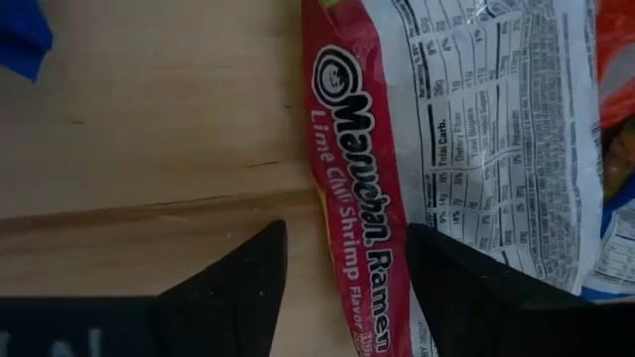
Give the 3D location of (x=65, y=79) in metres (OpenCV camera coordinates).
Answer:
(-0.061, -0.024, 0.076)

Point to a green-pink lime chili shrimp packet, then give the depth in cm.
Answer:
(476, 149), 10.0 cm

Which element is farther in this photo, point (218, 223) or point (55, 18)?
point (218, 223)

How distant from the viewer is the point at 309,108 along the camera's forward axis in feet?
0.30

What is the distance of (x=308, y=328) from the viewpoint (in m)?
0.12

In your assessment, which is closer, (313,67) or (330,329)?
(313,67)

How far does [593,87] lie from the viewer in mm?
117

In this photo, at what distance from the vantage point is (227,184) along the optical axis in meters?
0.10

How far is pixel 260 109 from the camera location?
95mm

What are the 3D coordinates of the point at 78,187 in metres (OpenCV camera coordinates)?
(-0.063, 0.002, 0.083)

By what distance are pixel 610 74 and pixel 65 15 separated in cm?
18.2

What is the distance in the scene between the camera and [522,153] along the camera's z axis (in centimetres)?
11.0

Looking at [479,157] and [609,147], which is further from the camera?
[609,147]

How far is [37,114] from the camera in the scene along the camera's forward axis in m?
0.08

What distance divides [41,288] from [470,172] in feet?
0.42

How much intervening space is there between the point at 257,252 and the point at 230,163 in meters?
0.03

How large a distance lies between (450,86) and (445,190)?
3.2 centimetres

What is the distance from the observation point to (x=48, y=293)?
0.285 ft
